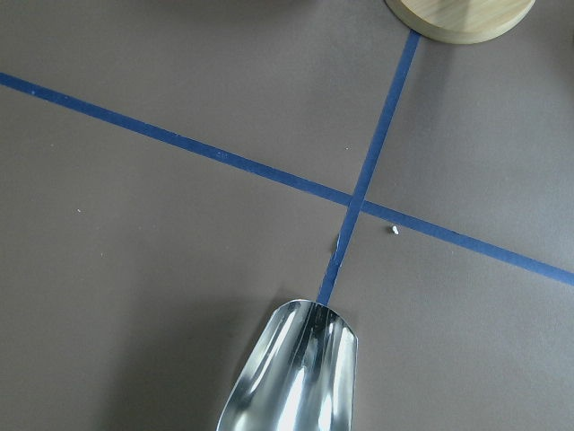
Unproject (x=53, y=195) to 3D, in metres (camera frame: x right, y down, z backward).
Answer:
(-0.194, -0.016, -0.342)

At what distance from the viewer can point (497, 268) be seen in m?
0.347

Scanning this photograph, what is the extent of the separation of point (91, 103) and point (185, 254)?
0.149 m

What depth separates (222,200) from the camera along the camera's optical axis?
0.345 metres

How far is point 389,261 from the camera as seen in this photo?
345mm

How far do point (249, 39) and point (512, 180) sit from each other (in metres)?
0.253

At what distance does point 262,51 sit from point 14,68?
0.209m

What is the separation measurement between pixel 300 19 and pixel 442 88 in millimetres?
135

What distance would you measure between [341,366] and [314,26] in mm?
283

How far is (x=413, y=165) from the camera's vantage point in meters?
0.350

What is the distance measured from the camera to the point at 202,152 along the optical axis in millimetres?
347

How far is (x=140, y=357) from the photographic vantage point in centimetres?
33.6

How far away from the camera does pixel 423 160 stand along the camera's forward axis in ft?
1.151

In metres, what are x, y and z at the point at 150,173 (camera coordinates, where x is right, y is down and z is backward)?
(-0.115, -0.034, -0.345)

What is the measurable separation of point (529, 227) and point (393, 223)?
4.56 inches

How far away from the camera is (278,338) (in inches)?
12.66

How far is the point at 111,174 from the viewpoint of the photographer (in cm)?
34.4

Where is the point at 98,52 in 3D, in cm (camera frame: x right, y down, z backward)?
(-16.0, -13.6, -35.0)
